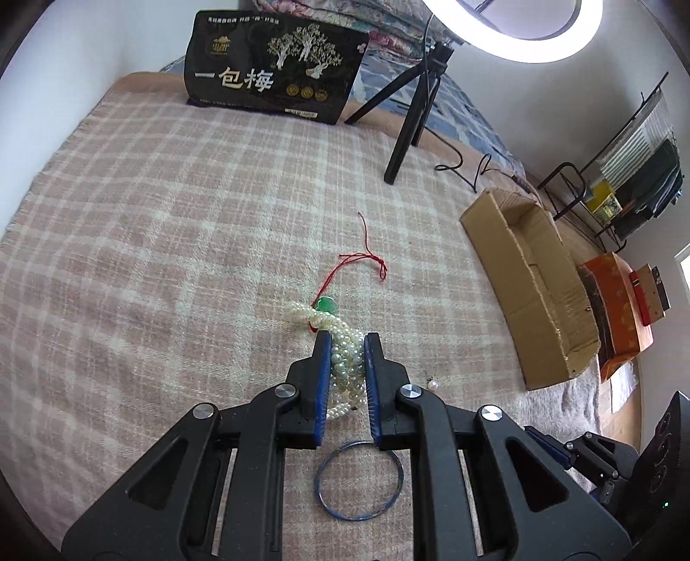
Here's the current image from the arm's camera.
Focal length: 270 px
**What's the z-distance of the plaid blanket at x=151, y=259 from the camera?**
17.2 centimeters

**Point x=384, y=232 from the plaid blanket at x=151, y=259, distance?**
22.3 centimeters

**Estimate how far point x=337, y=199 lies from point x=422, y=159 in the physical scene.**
19.7 centimeters

